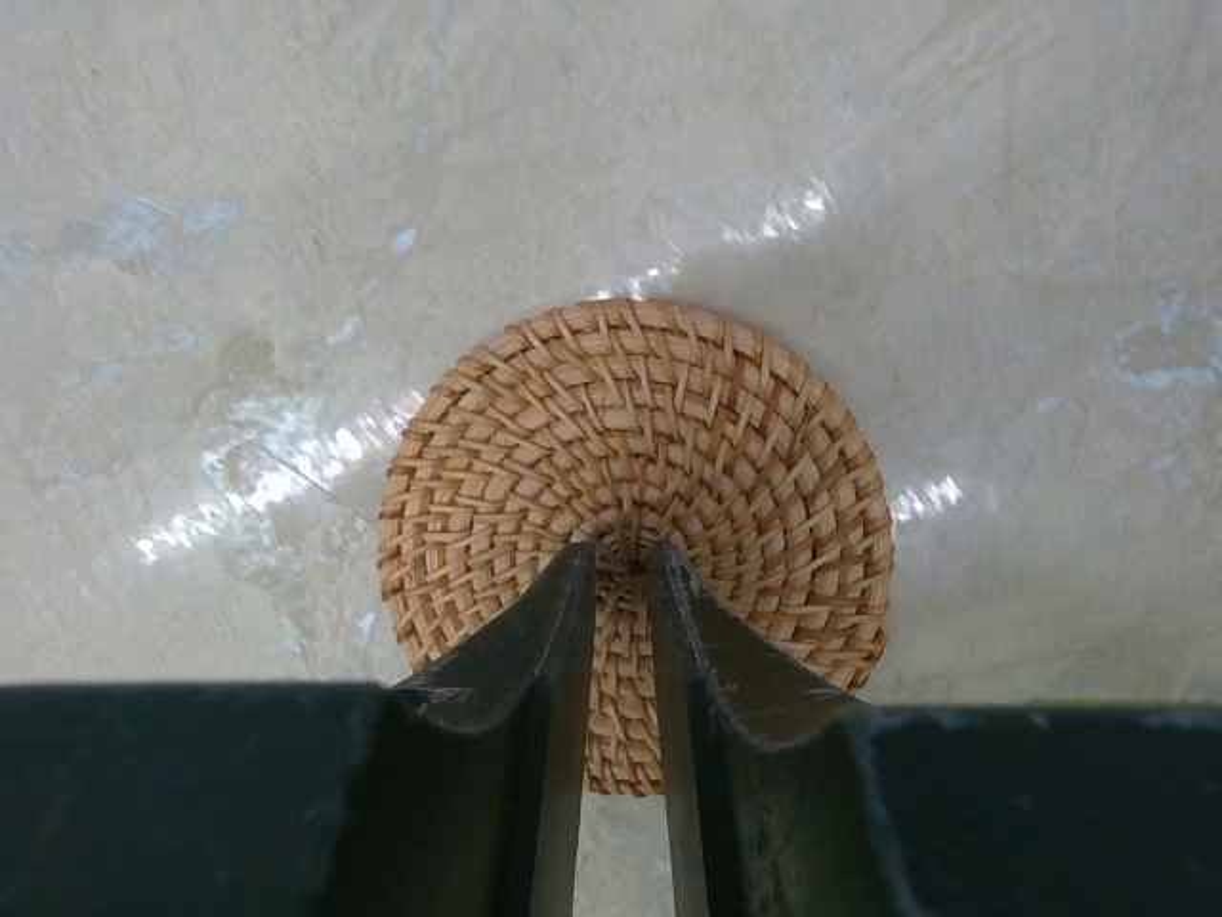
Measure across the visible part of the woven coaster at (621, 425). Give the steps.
True size ≈ 10.6 cm
Edge pixels: (408, 651), (852, 420)
Apparent size = √((852 - 408)² + (651 - 420)²) = 500 px
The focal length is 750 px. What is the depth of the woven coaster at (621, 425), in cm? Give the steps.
Distance from the camera = focal length · true size / apparent size = 750 · 10.6 / 500 = 15.9 cm
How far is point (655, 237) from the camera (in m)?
0.146
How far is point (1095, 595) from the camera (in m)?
0.149
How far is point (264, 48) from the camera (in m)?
0.147
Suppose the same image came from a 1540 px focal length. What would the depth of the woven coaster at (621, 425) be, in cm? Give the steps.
Distance from the camera = focal length · true size / apparent size = 1540 · 10.6 / 500 = 32.6 cm
